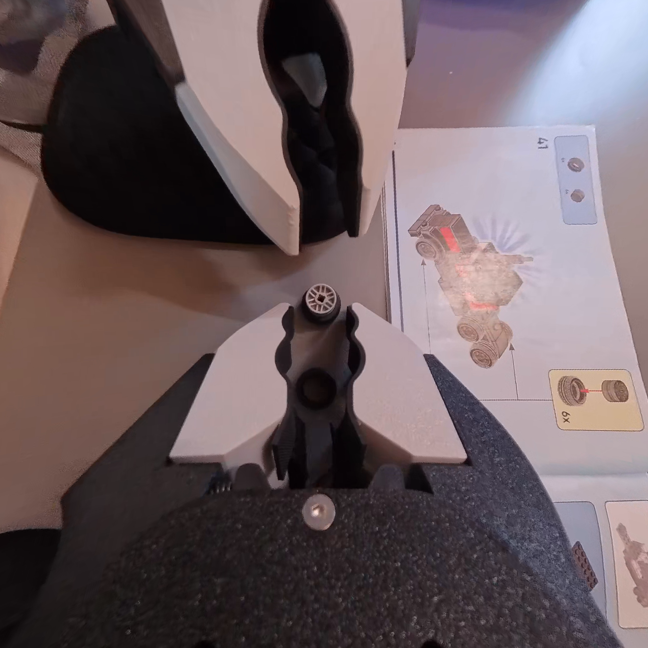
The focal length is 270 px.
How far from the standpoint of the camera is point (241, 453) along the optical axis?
2.53 inches

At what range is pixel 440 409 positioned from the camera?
75mm

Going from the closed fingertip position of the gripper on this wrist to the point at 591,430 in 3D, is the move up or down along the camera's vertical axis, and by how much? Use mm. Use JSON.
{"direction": "down", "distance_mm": 63}

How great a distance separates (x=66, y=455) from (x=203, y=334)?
0.09m

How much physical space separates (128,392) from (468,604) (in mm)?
161

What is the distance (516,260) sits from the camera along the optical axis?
154 millimetres

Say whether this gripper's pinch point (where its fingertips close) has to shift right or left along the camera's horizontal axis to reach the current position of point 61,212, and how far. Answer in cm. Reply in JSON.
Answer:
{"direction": "left", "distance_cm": 15.1}

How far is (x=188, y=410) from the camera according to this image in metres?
0.07

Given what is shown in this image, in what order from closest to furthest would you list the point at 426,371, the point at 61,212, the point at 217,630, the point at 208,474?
the point at 217,630
the point at 208,474
the point at 426,371
the point at 61,212

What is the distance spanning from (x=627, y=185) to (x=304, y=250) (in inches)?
7.66

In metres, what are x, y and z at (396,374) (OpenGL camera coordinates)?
(0.023, -0.016, -0.087)

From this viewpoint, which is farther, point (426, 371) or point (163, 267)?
point (163, 267)

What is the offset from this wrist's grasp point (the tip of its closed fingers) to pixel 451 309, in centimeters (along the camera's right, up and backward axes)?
(7.2, -0.1, -0.5)

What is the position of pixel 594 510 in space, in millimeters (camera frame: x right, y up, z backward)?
(133, -92, -133)

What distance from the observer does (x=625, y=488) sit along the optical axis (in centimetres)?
13.5

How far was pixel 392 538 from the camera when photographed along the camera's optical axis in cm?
4.7

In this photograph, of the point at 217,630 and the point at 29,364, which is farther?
the point at 29,364

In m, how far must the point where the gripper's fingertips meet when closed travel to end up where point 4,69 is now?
0.25

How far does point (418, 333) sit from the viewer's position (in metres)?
0.15

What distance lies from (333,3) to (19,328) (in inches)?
8.06

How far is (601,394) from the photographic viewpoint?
0.466ft

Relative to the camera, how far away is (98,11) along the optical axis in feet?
0.58

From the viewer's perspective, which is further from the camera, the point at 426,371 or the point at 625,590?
the point at 625,590

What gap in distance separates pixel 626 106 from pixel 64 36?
35.3 centimetres

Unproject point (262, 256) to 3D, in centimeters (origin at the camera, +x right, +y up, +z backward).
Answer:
(-3.5, 3.8, -15.4)

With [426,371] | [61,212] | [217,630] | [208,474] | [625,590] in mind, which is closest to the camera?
[217,630]
